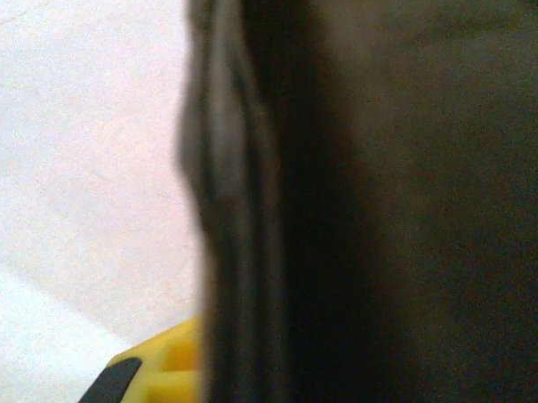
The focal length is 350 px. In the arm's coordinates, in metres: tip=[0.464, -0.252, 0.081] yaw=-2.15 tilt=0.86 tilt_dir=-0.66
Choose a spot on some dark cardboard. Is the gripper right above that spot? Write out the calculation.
Dark cardboard: at (369, 189)
Going straight down, the gripper lands at: (247, 326)
Offset right in the image ≈ 0.060 m
Offset up in the image ≈ 0.062 m
Image right, in the arm's axes = (cos(yaw), sin(yaw)) = (cos(-2.15), sin(-2.15)) = (-0.547, -0.837)
Image up, in the arm's axes = (-sin(yaw), cos(yaw)) = (0.837, -0.547)
Move = offset right · image right + offset up · image up = 0.060 · (-0.547, -0.837) + 0.062 · (0.837, -0.547) = (0.019, -0.084) m
Goal = tip + move = (0.464, -0.252) + (0.019, -0.084) = (0.483, -0.336) m
Distance to move = √(0.019² + (-0.084)²) = 0.086 m
Lined up (within 0.02 m)? 0.086 ≥ 0.02, so no
